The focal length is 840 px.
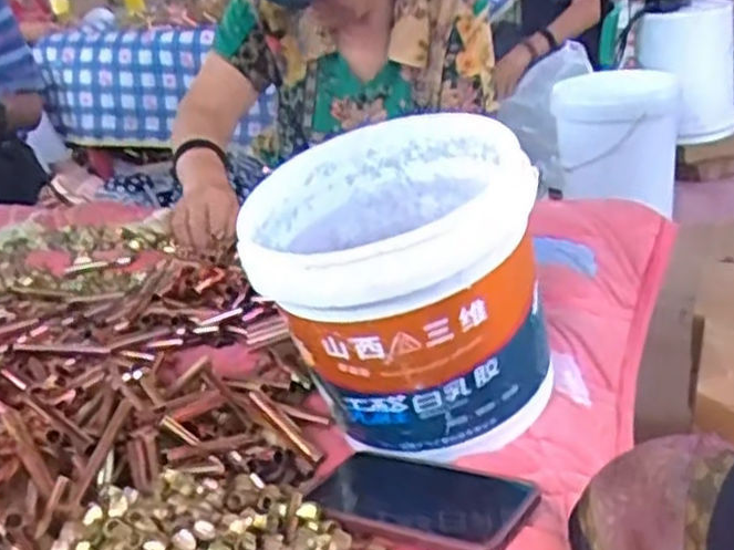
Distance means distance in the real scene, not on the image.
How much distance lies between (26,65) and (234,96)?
84.3cm

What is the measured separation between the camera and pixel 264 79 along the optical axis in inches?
56.34

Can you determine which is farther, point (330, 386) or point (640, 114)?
point (640, 114)

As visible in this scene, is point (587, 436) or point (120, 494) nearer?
point (120, 494)

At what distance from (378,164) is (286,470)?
0.266 m

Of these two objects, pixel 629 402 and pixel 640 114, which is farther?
pixel 640 114

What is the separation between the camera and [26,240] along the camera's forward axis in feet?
4.146

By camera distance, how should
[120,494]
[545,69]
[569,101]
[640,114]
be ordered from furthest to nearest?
[545,69] → [569,101] → [640,114] → [120,494]

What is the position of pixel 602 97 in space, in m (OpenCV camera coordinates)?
(0.646, -0.486, 2.284)

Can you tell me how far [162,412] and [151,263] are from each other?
0.444m

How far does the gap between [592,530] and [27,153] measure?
2027mm

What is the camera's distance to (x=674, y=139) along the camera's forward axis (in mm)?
2692

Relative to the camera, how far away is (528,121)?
2.763m

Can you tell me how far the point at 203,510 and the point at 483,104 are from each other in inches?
39.77

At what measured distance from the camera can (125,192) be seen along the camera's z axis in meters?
1.451

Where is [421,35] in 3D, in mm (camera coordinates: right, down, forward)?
(90, -395, 1391)

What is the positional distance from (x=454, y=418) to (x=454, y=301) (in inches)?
3.86

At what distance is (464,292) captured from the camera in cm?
55.3

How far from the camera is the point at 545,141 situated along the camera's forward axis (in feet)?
8.267

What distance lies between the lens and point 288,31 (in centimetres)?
140.5

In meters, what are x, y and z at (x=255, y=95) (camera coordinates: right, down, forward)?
(-0.184, -0.296, 1.403)

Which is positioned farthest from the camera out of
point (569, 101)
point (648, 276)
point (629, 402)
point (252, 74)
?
point (569, 101)

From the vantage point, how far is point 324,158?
2.320 ft
